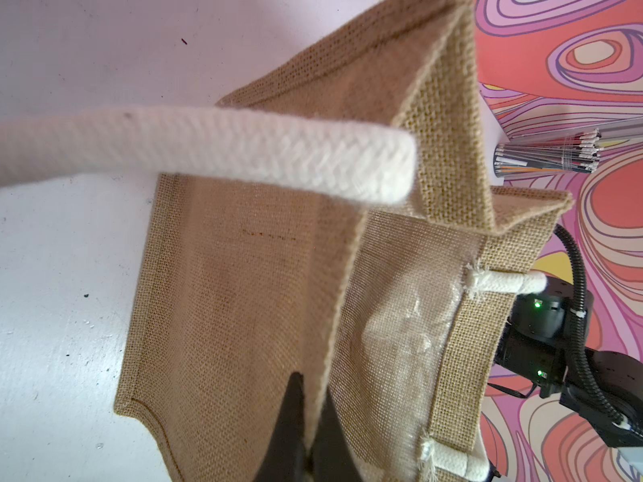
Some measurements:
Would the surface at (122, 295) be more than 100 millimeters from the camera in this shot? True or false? True.
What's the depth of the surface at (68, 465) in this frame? Depth: 20.3 centimeters.
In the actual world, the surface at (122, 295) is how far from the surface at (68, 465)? approx 13.1 centimeters
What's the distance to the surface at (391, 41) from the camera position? Depth: 7.1 centimeters.
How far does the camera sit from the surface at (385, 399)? 20.8 centimeters from the camera.
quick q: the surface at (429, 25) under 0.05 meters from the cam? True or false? False.
